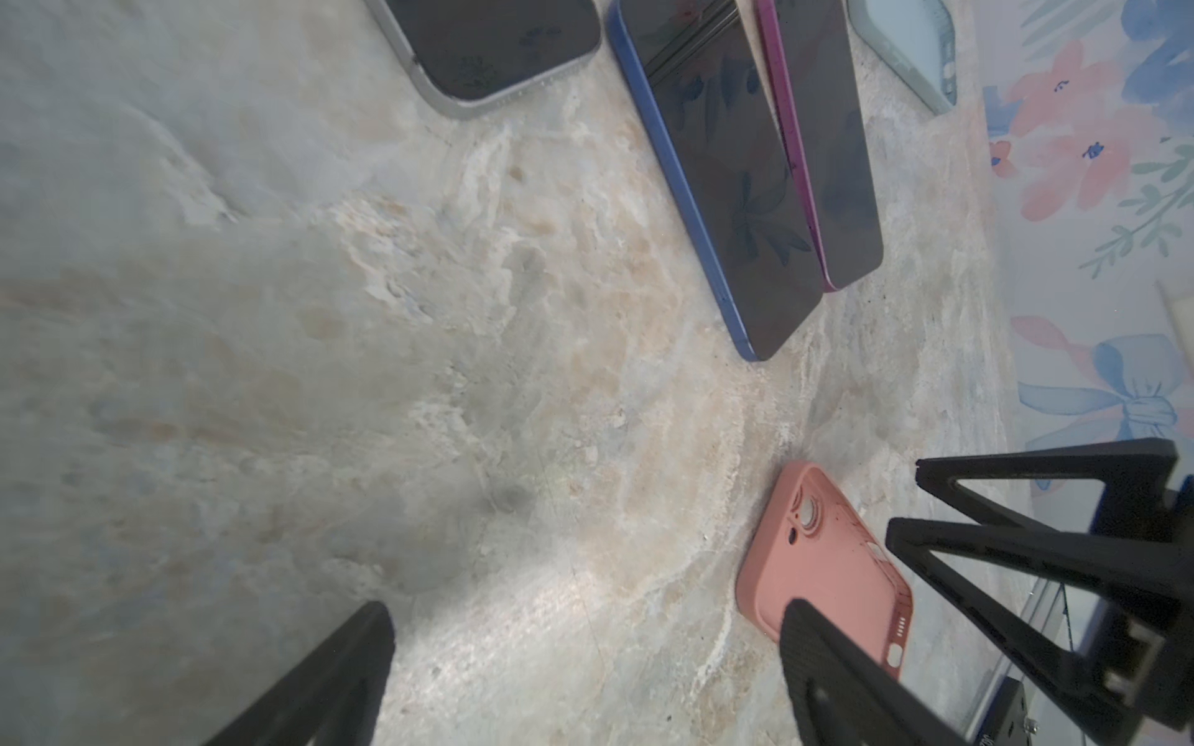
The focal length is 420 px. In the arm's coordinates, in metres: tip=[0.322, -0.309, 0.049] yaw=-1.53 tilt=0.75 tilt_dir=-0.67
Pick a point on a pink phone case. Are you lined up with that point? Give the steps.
Pink phone case: at (777, 53)
Where the gripper would land, going straight down: (514, 570)
Gap right in the picture ~ 0.129 m
Gap up in the picture ~ 0.209 m
Picture right, in the arm's axes = (cos(yaw), sin(yaw)) = (cos(-1.53), sin(-1.53)) = (0.041, -0.999)
Picture up, in the arm's axes = (-sin(yaw), cos(yaw)) = (0.999, 0.041)
Move = gap right * picture right + gap up * picture up = 0.129 * (0.041, -0.999) + 0.209 * (0.999, 0.041) = (0.214, -0.120) m
Target = tip + move = (0.322, -0.309) + (0.214, -0.120) = (0.536, -0.429) m
Distance to move = sqrt(0.214**2 + (-0.120)**2) = 0.245 m
Lined up (within 0.02 m)? 0.245 >= 0.02, so no
